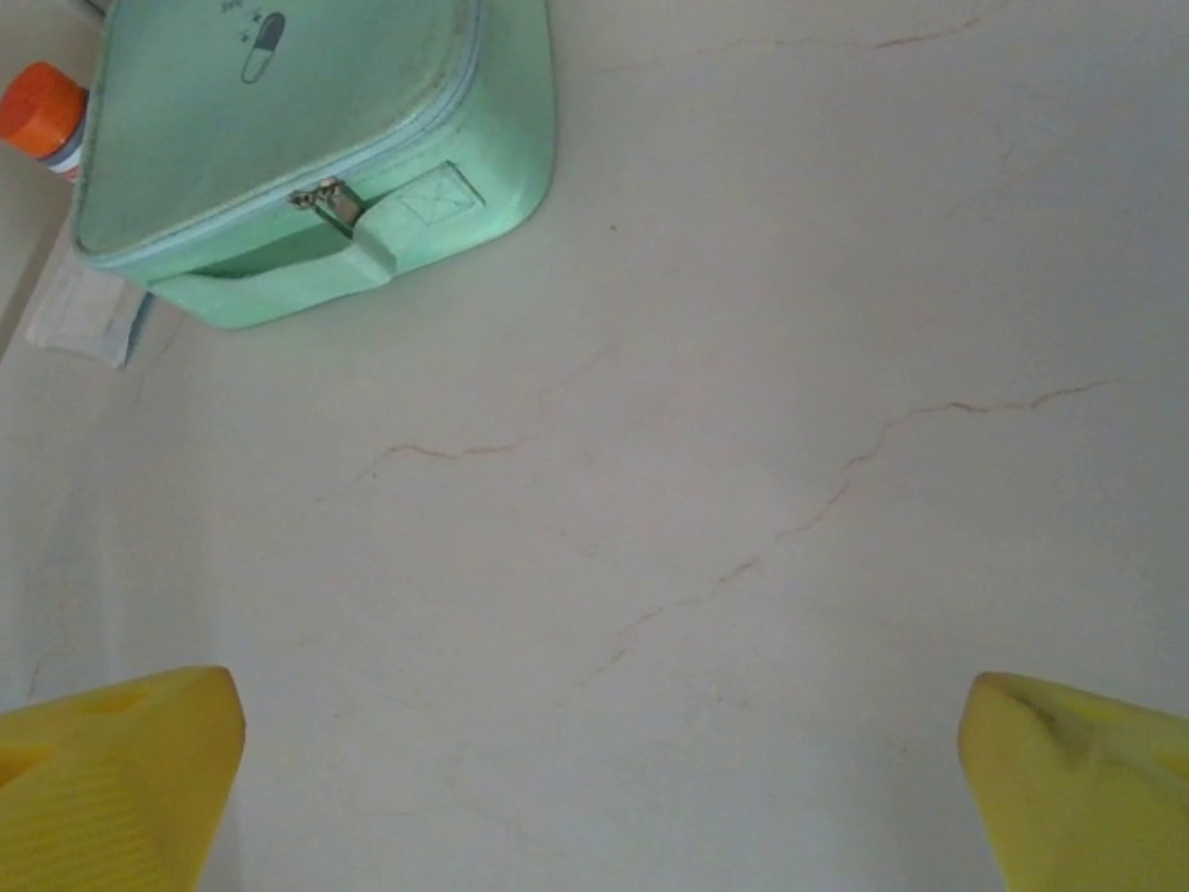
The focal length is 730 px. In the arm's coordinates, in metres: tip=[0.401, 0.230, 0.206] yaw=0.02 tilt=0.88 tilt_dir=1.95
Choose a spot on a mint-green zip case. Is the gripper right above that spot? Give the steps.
Mint-green zip case: at (290, 153)
Going straight down, the gripper lands at: (806, 704)
Error right in the image ≈ -0.191 m
Error up in the image ≈ 0.232 m
Image right, in the arm's axes = (cos(yaw), sin(yaw)) = (cos(0.02), sin(0.02)) = (1.000, 0.020)
Image up, in the arm's axes = (-sin(yaw), cos(yaw)) = (-0.020, 1.000)
Move = error right × image right + error up × image up = -0.191 × (1.000, 0.020) + 0.232 × (-0.020, 1.000) = (-0.196, 0.228) m
Target = tip + move = (0.401, 0.230) + (-0.196, 0.228) = (0.205, 0.458) m
Length of the move = √((-0.196)² + 0.228²) = 0.301 m
Lined up (within 0.02 m)? 0.301 ≥ 0.02, so no
